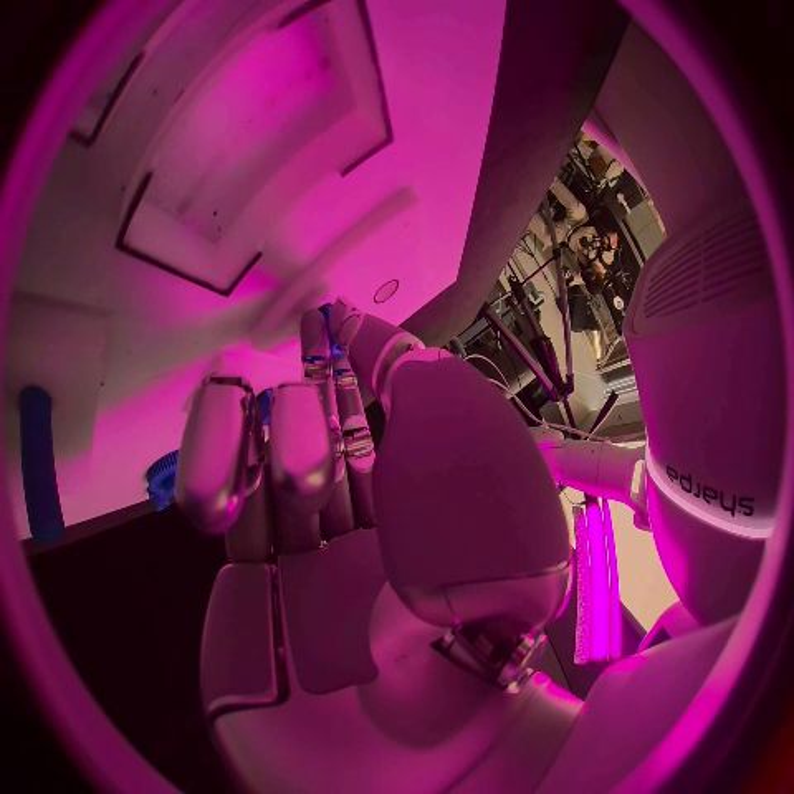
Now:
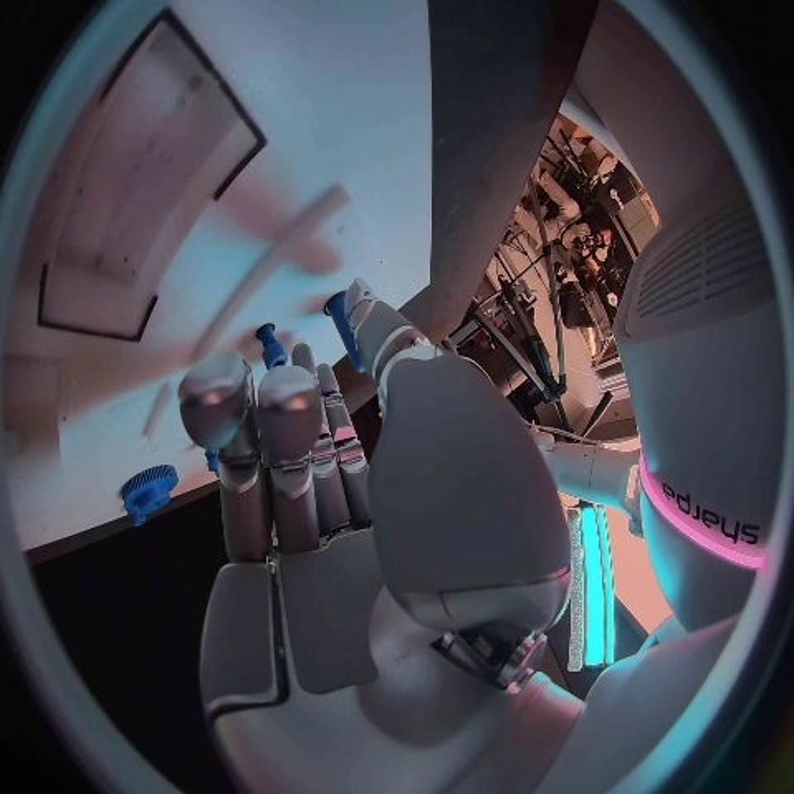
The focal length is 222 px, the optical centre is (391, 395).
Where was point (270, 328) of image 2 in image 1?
[330, 307]
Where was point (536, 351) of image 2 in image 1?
[545, 351]
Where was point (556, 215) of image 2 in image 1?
[564, 218]
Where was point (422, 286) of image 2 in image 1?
[449, 283]
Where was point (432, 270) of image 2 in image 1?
[460, 268]
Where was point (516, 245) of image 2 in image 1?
[523, 247]
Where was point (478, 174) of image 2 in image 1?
[509, 184]
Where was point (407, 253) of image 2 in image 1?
[445, 251]
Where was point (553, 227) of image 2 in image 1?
[560, 230]
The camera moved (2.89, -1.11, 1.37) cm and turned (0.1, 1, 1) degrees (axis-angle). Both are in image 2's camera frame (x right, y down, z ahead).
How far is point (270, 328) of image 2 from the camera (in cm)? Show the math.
In image 1: (330, 307)
Lens distortion: too large to triangulate
Depth by eye ≈ 11.3 cm
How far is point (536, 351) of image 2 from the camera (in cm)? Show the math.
In image 1: (545, 351)
Lens distortion: too large to triangulate
Depth by eye ≈ 61.1 cm
